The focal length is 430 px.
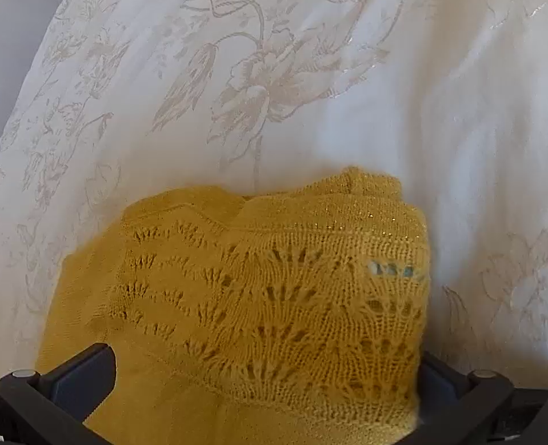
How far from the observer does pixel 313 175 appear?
15.9 centimetres

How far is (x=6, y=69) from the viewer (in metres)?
1.151

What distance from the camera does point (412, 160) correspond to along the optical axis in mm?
133

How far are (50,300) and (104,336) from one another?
13.4cm

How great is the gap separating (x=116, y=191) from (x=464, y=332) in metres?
0.226

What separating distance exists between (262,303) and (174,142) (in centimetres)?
13.3

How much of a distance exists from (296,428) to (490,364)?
57 mm

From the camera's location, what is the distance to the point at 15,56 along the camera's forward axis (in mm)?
1172

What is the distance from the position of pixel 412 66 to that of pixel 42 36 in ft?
4.993

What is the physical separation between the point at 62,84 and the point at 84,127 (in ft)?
0.558

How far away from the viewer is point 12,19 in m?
1.140

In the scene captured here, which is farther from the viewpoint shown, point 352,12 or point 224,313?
point 352,12

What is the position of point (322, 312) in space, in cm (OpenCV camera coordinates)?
(1.4, 2.6, 12.0)

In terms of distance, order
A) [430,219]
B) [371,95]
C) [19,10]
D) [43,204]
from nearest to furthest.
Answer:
[430,219]
[371,95]
[43,204]
[19,10]

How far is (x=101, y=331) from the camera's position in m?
0.192

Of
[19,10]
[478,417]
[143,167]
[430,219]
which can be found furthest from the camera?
[19,10]

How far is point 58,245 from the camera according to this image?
1.018 feet

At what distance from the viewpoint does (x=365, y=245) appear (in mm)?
122

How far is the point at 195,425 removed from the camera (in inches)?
5.11

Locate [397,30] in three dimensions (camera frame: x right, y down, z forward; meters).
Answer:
(0.050, -0.077, 0.154)

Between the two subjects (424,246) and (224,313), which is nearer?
(424,246)

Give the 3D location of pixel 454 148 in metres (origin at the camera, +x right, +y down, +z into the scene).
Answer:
(0.057, -0.024, 0.125)

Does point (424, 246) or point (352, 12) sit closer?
point (424, 246)
